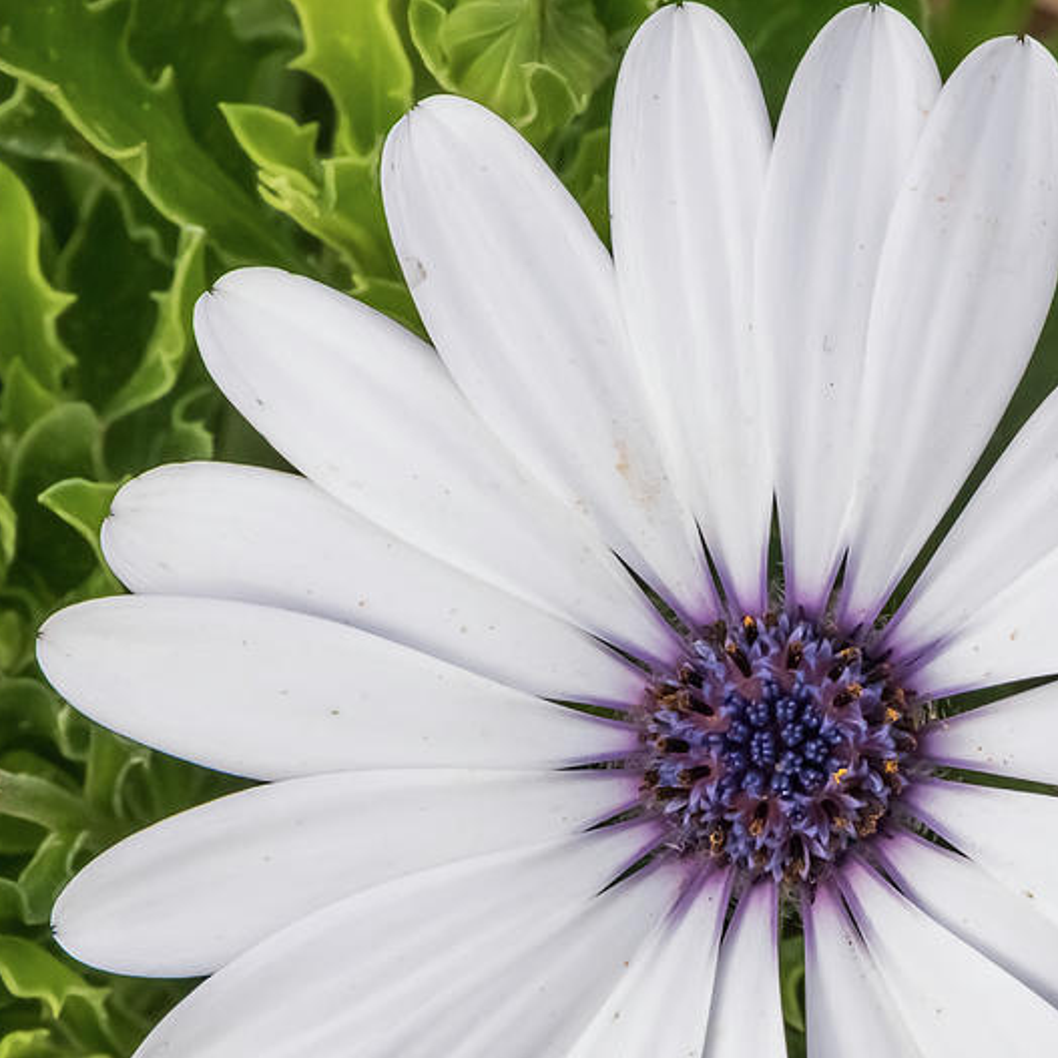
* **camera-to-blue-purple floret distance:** 137 mm
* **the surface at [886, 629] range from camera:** 137 mm
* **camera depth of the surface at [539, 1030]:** 129 mm
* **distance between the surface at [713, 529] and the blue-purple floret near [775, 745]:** 11 mm
